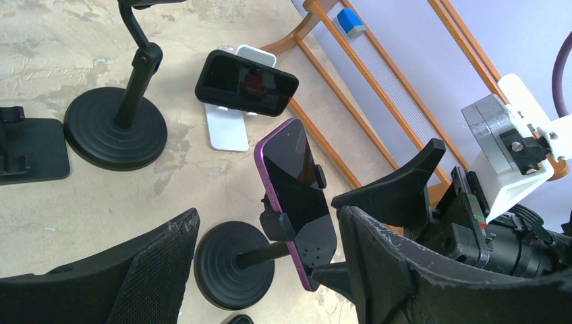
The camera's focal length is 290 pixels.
Is the phone stand at (x=114, y=121)'s pixel x-coordinate less than half the image width?
Answer: yes
After a quarter turn to the right, which edge would the black folding stand at (x=34, y=161) be closer to, the bottom or top?
Answer: top
